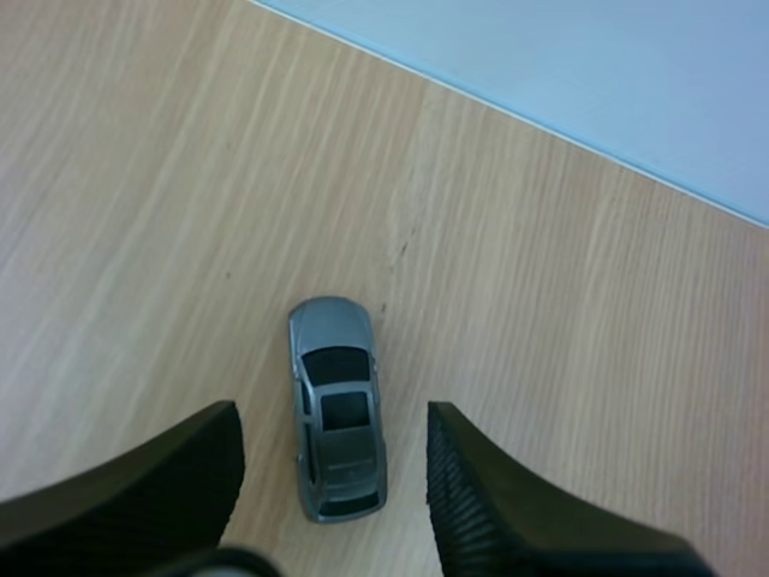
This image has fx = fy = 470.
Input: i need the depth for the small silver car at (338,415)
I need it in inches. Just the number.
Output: 5.2
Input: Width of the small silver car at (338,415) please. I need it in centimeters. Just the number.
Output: 2.4
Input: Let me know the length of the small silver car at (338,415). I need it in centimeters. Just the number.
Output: 6.7
